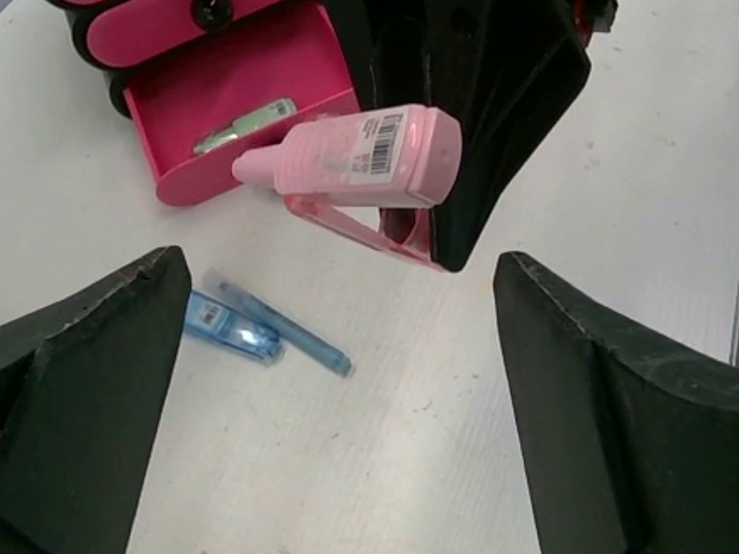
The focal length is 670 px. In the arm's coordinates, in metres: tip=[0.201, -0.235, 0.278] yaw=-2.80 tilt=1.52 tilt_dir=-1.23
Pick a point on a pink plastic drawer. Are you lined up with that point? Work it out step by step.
Pink plastic drawer: pixel (275, 56)
Going straight down, the gripper lands at: (426, 509)
Offset right in the picture ≈ -0.106 m
Offset up in the picture ≈ 0.349 m
Picture right, in the arm's axes = (cos(yaw), sin(yaw)) = (cos(-2.80), sin(-2.80)) = (-0.942, -0.335)
Picture up, in the arm's axes = (-sin(yaw), cos(yaw)) = (0.335, -0.942)
Move = offset right × picture right + offset up × picture up = -0.106 × (-0.942, -0.335) + 0.349 × (0.335, -0.942) = (0.217, -0.293) m
Goal = tip + move = (0.201, -0.235) + (0.217, -0.293) = (0.418, -0.528) m
Length of the move = √(0.217² + (-0.293)²) = 0.365 m
Lined up (within 0.02 m)? 0.365 ≥ 0.02, so no
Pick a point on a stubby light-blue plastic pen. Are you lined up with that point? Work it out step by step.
Stubby light-blue plastic pen: pixel (233, 293)
Going straight down, the gripper lands at: (426, 509)
Offset right in the picture ≈ -0.122 m
Offset up in the picture ≈ 0.135 m
Picture right, in the arm's axes = (cos(yaw), sin(yaw)) = (cos(-2.80), sin(-2.80)) = (-0.942, -0.335)
Picture up, in the arm's axes = (-sin(yaw), cos(yaw)) = (0.335, -0.942)
Move = offset right × picture right + offset up × picture up = -0.122 × (-0.942, -0.335) + 0.135 × (0.335, -0.942) = (0.160, -0.086) m
Goal = tip + move = (0.201, -0.235) + (0.160, -0.086) = (0.361, -0.321) m
Length of the move = √(0.160² + (-0.086)²) = 0.182 m
Lined up (within 0.02 m)? 0.182 ≥ 0.02, so no
